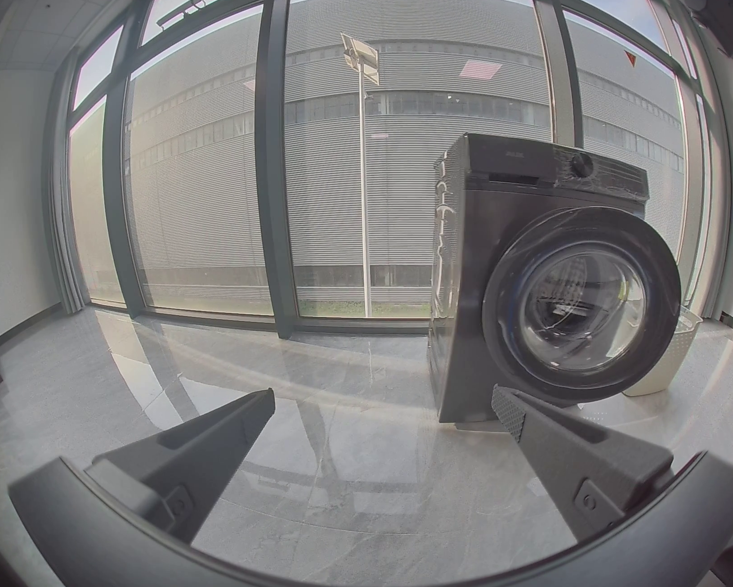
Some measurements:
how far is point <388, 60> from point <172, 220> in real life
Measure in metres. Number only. 1.544
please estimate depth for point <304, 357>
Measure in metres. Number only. 1.080
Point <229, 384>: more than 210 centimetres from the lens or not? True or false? false
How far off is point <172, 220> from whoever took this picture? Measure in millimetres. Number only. 1193
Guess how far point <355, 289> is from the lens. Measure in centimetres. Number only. 123.2
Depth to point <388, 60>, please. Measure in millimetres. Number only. 773
